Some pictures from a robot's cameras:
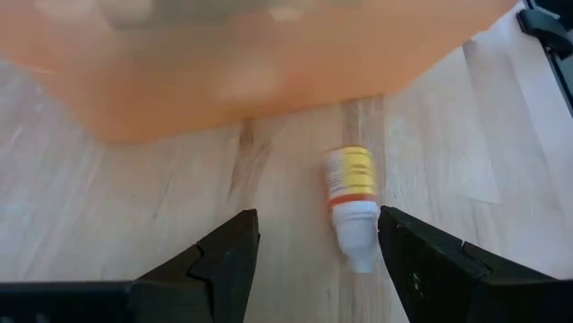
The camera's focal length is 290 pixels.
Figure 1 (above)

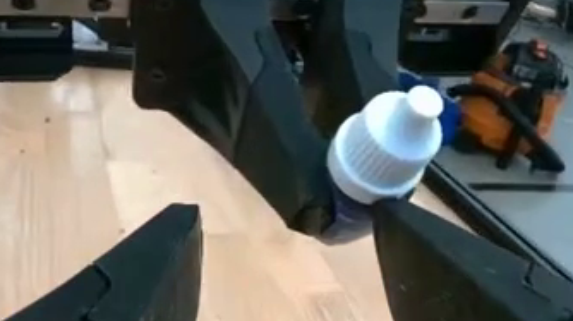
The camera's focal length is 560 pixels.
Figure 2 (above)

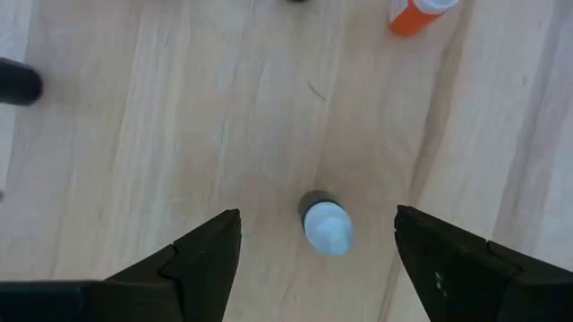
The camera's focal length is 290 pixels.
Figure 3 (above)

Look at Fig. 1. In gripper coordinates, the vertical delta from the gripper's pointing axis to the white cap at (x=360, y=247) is 1 centimeter down.
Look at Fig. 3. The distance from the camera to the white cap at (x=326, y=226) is 10 centimeters.
